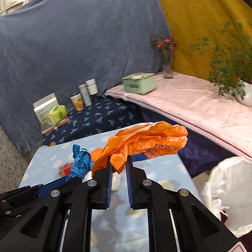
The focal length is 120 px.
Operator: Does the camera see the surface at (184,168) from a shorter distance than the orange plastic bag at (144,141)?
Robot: no
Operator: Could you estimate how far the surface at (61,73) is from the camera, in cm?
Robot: 78.9 centimeters
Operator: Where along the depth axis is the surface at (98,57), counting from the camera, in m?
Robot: 0.876 meters
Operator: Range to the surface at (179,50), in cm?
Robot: 88.1 centimeters
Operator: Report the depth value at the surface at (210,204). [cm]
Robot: 18.1 centimeters
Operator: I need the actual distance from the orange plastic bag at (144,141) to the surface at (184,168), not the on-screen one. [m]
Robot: 0.260 meters
